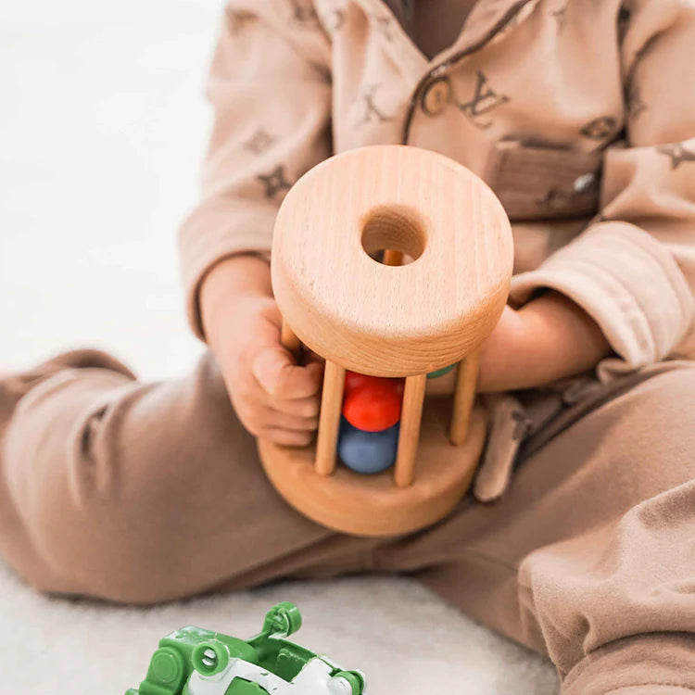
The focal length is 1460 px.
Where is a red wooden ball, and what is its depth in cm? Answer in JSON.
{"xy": [373, 405], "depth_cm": 51.4}
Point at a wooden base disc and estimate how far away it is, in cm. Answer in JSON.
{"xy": [379, 489], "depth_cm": 54.0}
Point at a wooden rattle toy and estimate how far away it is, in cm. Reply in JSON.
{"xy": [386, 332], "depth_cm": 44.5}
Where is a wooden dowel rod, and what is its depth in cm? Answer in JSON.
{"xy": [329, 418], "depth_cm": 51.1}
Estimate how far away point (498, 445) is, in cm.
57.1
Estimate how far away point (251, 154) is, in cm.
65.4
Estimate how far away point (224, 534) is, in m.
0.596
